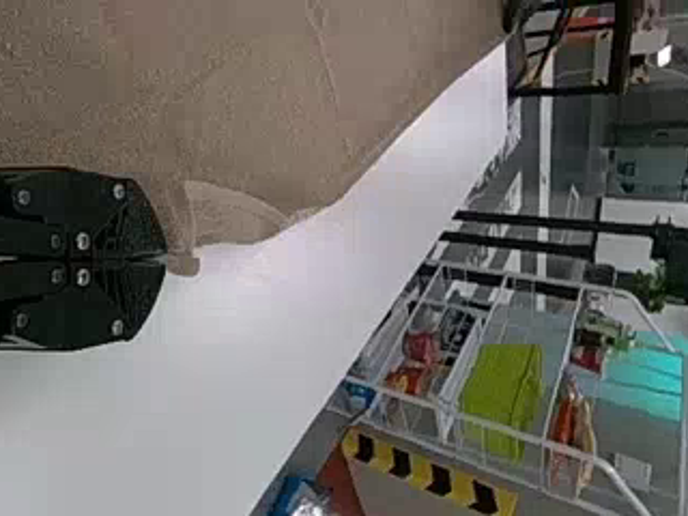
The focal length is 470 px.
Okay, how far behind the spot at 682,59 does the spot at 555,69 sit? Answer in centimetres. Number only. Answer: 386.4
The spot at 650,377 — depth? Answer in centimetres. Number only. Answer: 207.2
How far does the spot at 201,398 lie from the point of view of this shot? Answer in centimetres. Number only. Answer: 36.5
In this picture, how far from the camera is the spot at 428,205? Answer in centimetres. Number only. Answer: 70.1
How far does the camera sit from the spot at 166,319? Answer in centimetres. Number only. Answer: 32.8
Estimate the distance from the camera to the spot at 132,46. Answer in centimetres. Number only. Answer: 27.1
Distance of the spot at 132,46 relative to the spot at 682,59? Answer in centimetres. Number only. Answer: 240.0
